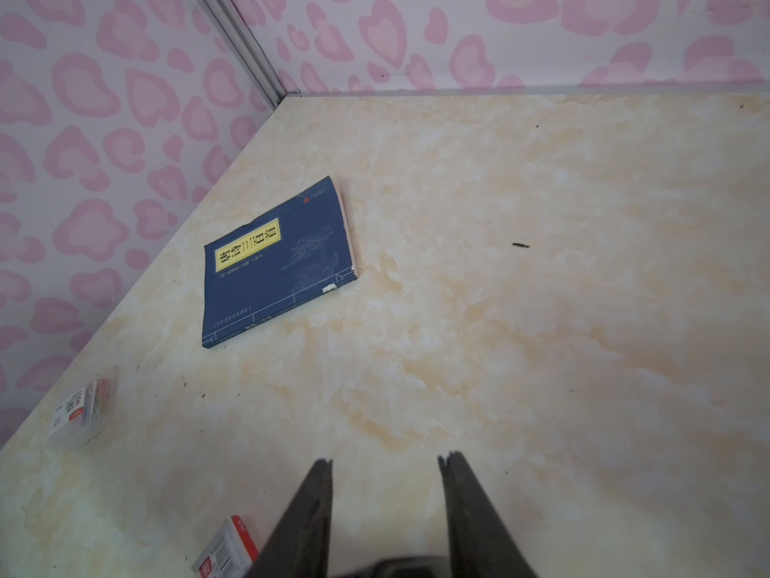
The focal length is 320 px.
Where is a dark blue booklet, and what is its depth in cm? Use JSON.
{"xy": [276, 261], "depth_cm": 35.7}
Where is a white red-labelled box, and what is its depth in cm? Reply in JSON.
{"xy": [226, 550], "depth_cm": 23.2}
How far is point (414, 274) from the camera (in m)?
0.29
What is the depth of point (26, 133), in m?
0.42
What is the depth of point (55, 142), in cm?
43.8
